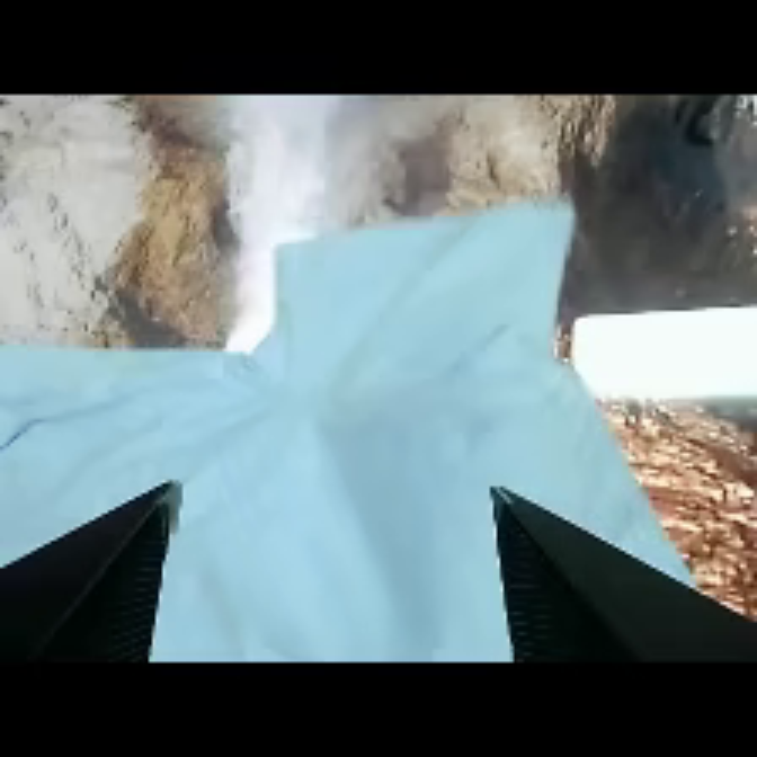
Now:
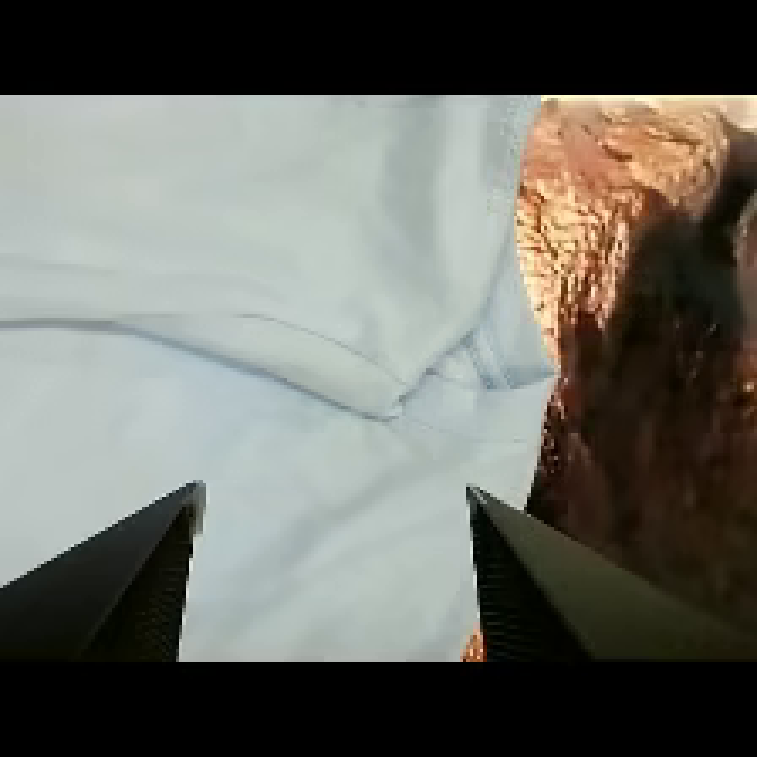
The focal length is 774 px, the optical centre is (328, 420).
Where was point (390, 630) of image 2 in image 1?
out of view
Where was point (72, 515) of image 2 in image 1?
out of view
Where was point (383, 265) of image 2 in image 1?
out of view
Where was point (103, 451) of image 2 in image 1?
out of view
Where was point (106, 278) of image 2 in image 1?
out of view
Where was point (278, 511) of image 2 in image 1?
out of view
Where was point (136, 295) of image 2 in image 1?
out of view
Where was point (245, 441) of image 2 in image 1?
out of view
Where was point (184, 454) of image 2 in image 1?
out of view
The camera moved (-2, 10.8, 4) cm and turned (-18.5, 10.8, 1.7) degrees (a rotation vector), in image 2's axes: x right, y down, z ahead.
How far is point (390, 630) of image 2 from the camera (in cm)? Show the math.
Match in image 1: out of view, so can't triangulate
Depth ≈ 34.8 cm
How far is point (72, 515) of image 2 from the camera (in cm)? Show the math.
Match in image 1: out of view, so can't triangulate
Depth ≈ 34.9 cm
